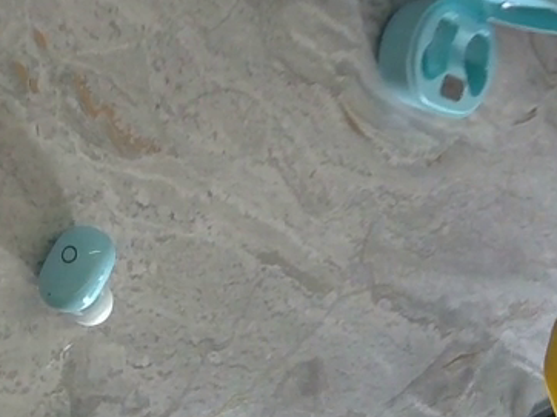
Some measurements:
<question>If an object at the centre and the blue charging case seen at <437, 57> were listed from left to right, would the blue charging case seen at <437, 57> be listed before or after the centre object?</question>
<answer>after</answer>
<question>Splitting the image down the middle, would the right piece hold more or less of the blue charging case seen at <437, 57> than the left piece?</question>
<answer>more</answer>
